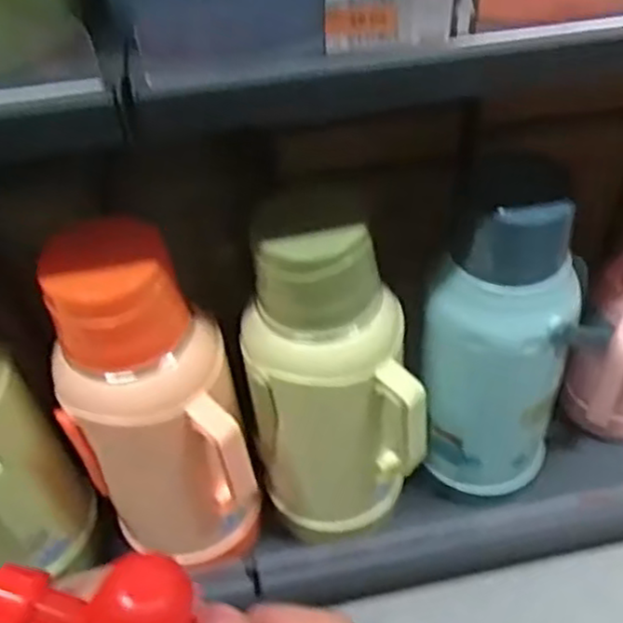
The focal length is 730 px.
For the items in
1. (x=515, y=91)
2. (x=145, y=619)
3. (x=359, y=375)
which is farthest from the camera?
(x=515, y=91)

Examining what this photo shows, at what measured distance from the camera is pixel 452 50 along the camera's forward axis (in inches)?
17.72

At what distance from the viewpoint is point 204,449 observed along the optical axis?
65.2cm

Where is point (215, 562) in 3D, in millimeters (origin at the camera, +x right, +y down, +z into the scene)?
(-97, 257, 739)

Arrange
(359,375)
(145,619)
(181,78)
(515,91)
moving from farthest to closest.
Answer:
(515,91)
(359,375)
(181,78)
(145,619)

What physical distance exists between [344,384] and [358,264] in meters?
0.11

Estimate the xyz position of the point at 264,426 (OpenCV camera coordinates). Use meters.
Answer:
(-0.043, 0.108, 0.677)

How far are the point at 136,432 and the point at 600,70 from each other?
1.967 feet

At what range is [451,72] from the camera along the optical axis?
643 mm

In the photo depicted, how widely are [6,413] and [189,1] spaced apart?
0.37 m

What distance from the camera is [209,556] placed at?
728mm

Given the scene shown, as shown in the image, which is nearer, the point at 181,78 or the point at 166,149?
the point at 181,78

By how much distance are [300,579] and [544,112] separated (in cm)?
56.0

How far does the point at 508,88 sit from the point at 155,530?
0.60 metres

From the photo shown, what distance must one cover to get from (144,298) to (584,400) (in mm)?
506

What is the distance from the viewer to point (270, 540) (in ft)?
2.58

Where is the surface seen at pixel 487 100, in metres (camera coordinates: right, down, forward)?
(0.164, -0.196, 0.674)

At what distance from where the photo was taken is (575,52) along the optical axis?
681mm

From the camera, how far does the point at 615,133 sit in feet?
2.53

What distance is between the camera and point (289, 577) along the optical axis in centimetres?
78.5

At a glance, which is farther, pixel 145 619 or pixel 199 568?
pixel 199 568

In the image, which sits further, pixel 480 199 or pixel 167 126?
pixel 480 199

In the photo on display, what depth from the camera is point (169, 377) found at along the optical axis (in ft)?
1.94
